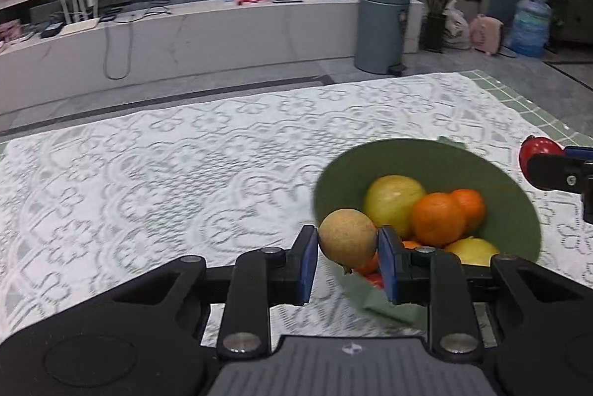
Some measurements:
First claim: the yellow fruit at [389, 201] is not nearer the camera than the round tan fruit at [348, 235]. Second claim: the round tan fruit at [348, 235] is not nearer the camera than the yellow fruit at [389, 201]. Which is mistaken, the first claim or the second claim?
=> the second claim
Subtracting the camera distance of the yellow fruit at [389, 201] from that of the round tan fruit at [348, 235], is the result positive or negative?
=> negative
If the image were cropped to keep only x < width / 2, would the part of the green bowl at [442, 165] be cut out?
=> yes
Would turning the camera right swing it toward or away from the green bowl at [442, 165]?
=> toward
